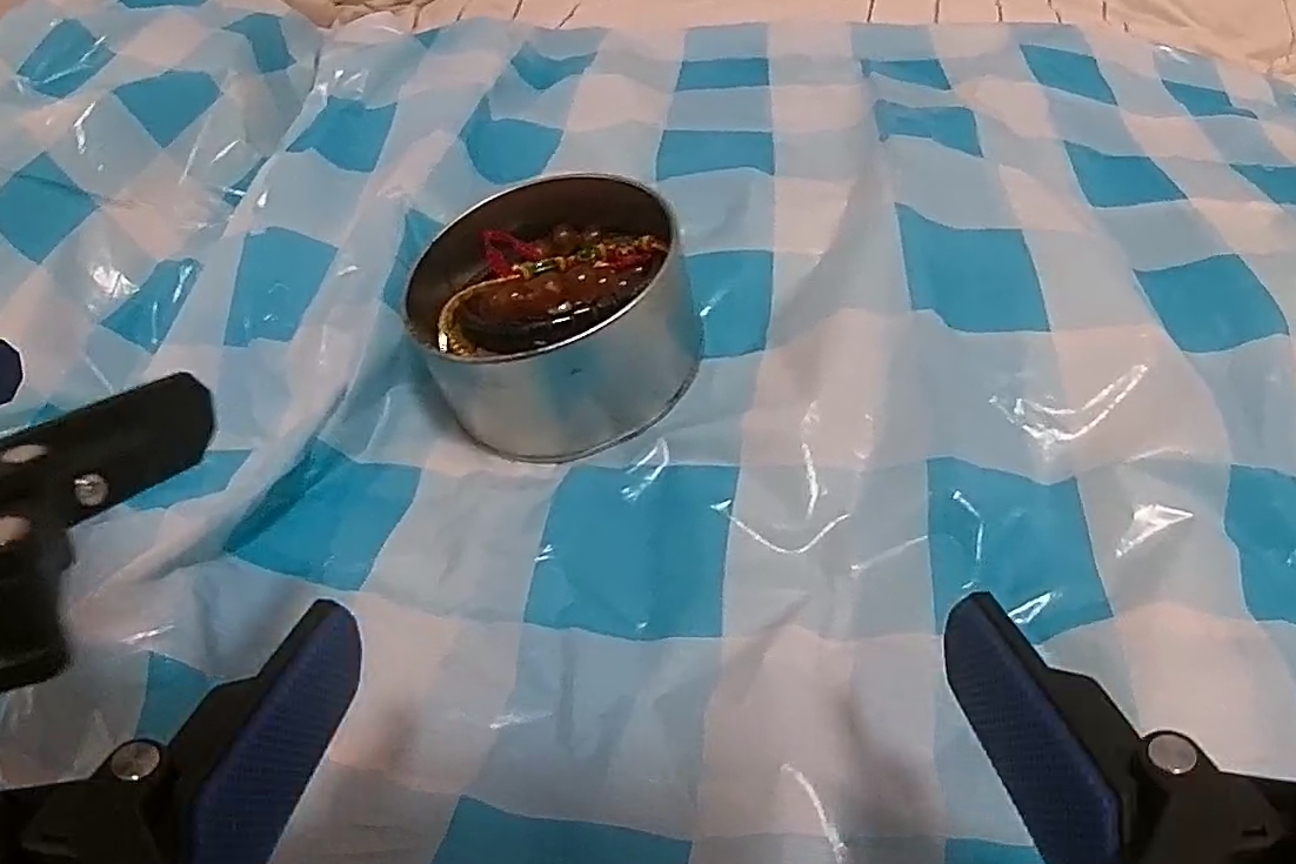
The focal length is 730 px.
In reality, the round tin seen at (593,389) is 82 mm wide.
In camera coordinates, the blue-and-white checked plastic sheet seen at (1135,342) has a depth of 200 mm.
